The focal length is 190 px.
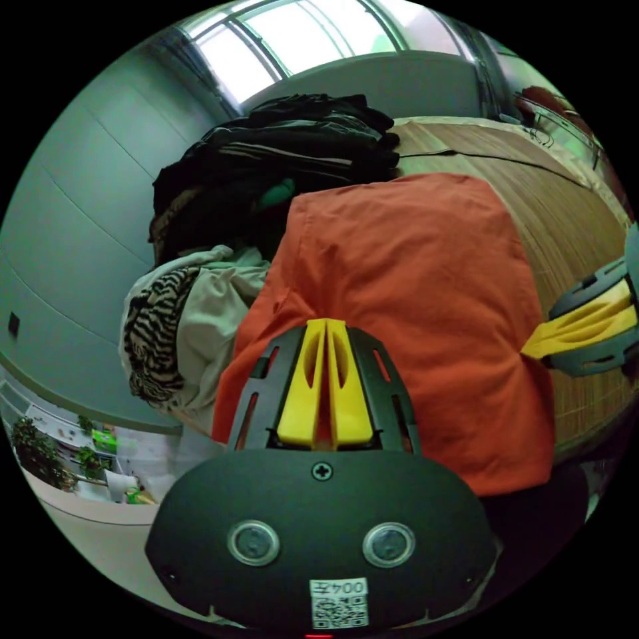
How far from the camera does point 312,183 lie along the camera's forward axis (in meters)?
0.546

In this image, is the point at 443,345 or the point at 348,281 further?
the point at 348,281

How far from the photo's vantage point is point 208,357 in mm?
407

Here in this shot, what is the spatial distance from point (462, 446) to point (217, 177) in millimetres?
934

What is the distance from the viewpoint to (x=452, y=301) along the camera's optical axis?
0.220 meters

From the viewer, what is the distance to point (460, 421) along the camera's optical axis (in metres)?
0.164

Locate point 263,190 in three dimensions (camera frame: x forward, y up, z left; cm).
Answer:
(52.0, 45.5, 19.4)

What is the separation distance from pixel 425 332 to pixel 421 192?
31.9 centimetres

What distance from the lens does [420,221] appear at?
27.5 centimetres

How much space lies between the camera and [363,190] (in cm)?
37.5

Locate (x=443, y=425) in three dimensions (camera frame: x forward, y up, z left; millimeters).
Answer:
(170, -115, -141)

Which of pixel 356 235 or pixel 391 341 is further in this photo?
pixel 356 235

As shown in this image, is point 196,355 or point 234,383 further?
point 196,355

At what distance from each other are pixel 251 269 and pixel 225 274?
0.071m

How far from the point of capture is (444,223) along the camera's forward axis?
0.841 ft

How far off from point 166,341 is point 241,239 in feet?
1.482

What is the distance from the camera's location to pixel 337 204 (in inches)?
14.19

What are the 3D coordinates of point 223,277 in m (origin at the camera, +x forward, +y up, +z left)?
(0.433, 0.124, 0.251)

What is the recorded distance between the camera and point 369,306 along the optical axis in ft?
0.867

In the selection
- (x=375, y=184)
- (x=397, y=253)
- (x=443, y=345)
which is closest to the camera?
(x=443, y=345)

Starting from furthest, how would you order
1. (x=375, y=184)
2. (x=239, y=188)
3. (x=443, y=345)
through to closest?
(x=239, y=188), (x=375, y=184), (x=443, y=345)

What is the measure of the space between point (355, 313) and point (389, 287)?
6.3 centimetres

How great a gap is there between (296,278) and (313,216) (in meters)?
0.155
